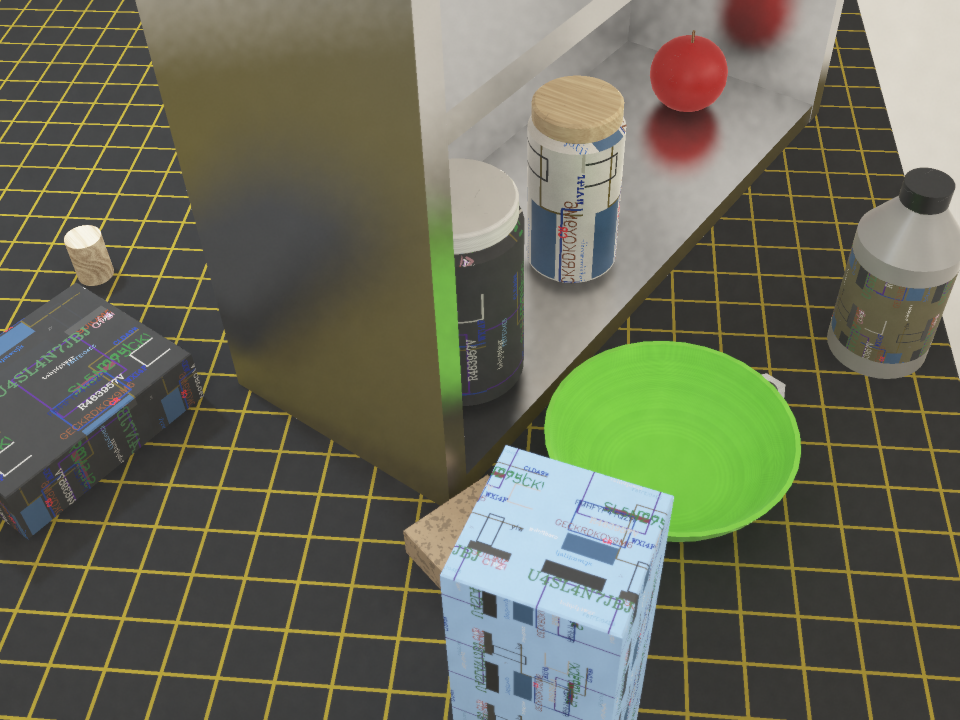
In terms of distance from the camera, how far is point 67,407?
0.703m

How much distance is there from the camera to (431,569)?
0.649 meters

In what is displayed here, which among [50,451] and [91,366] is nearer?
[50,451]

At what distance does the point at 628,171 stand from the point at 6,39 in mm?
637

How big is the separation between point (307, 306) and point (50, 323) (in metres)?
0.220

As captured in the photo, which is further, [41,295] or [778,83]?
[778,83]

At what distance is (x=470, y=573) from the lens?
42.7cm

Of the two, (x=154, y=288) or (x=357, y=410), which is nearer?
(x=357, y=410)

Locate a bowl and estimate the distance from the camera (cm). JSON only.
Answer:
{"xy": [679, 432], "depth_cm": 72.6}

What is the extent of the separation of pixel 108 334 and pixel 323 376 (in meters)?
0.166

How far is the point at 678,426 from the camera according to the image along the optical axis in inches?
28.68

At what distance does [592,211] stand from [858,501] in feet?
0.830

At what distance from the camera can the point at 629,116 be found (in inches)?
37.32

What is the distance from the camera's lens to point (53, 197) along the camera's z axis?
0.920 meters

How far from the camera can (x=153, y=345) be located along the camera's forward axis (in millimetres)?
739

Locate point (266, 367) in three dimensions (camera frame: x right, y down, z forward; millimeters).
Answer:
(-139, 5, 729)

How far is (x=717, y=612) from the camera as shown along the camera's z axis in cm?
63.9

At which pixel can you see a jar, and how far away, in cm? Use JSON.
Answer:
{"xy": [574, 178], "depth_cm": 73.1}

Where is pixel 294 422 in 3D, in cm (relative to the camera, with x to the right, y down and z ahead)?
(-12.4, 4.2, 74.6)
